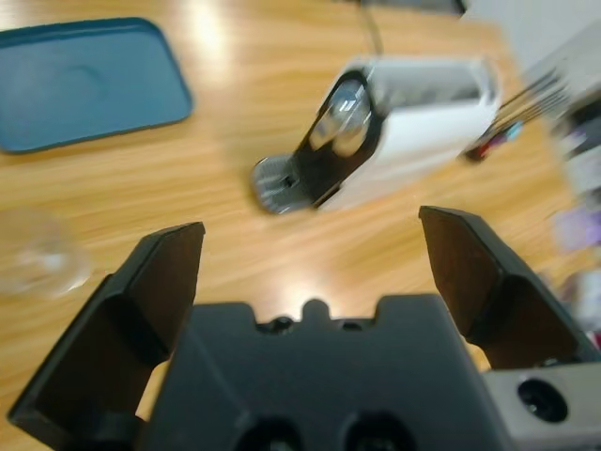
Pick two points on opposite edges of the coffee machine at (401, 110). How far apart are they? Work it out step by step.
Actual size ~ 33.5 cm
Edge pixels: (254, 189), (488, 65)
Apparent size = sqrt((488 - 254)**2 + (189 - 65)**2) = 265 px
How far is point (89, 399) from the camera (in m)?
0.062
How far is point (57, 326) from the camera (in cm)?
29.4
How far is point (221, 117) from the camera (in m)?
0.422
